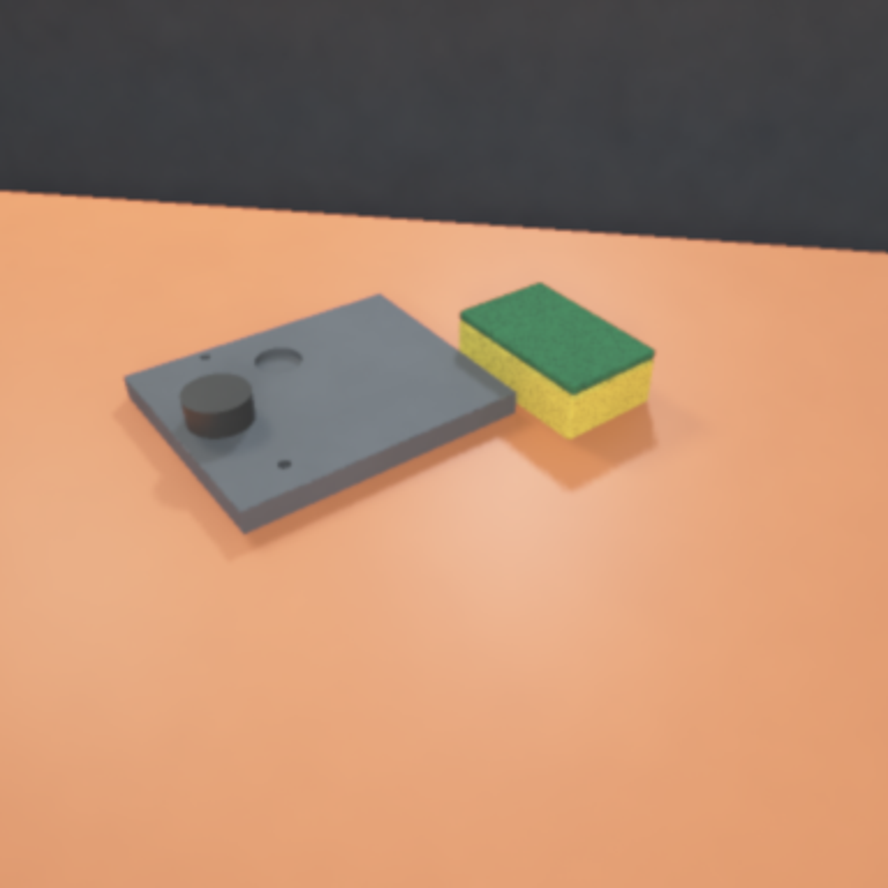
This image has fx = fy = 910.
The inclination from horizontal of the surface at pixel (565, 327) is 0°.
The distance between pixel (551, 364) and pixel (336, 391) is 12.1 centimeters.
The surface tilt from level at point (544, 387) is 88°.
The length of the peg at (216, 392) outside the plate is 1.7 centimeters.
